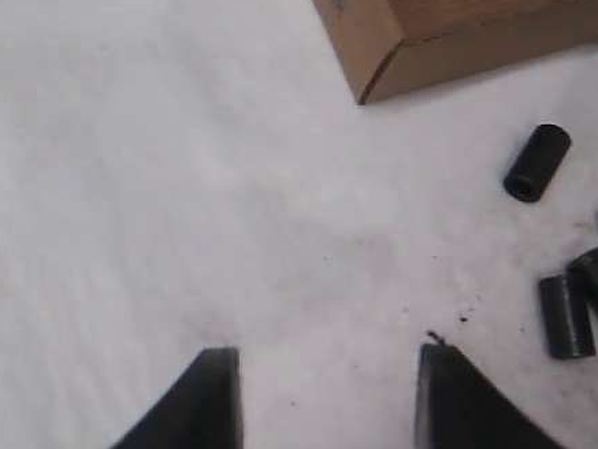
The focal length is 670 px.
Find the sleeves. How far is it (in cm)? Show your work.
Pixel: (537, 160)
Endpoints: (516, 197), (559, 127)
Apparent size = √((559 - 516)² + (197 - 127)²) = 82 px
Actual size ≈ 3.8 cm
Depth = focal length · actual size / apparent size = 670 · 3.8 / 82 = 31.0 cm
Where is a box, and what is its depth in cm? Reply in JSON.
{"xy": [383, 58], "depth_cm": 27.0}
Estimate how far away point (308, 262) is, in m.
0.274
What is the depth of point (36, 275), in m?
0.247
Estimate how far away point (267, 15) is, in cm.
30.8
